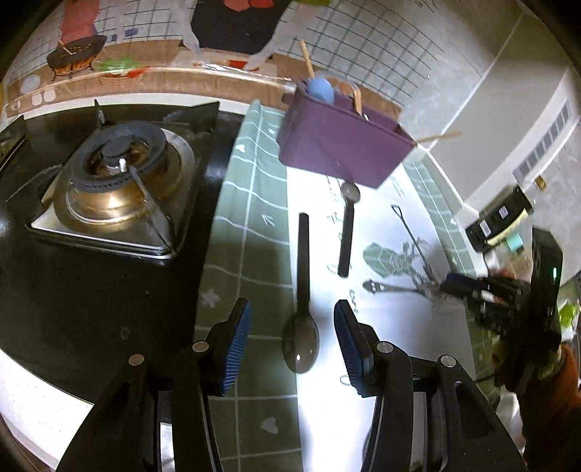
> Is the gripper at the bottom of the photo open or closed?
It is open
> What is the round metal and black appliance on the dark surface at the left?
a stove burner
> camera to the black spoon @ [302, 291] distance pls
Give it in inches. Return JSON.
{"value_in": 7.9}
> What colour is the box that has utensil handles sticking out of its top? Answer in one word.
Purple
